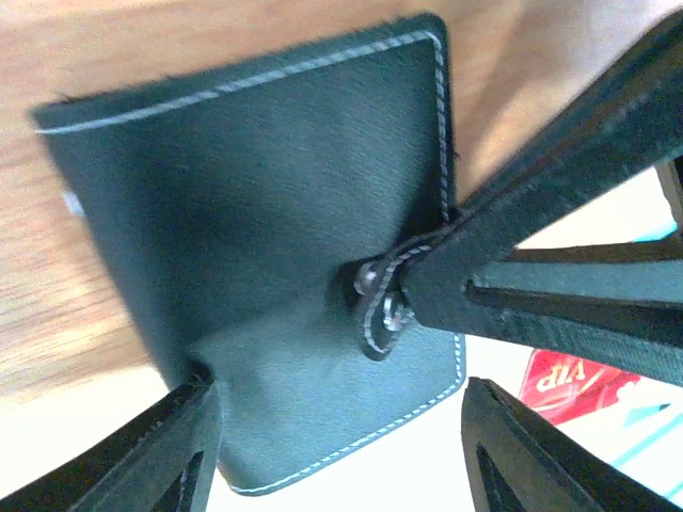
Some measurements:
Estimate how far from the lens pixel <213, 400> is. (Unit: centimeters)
9.9 cm or so.

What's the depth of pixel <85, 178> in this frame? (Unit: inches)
Around 3.0 in.

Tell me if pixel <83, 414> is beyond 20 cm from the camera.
No

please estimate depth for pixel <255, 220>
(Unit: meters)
Roughly 0.088 m.

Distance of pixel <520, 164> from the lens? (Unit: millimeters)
Roughly 101 mm.

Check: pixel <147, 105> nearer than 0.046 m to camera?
No

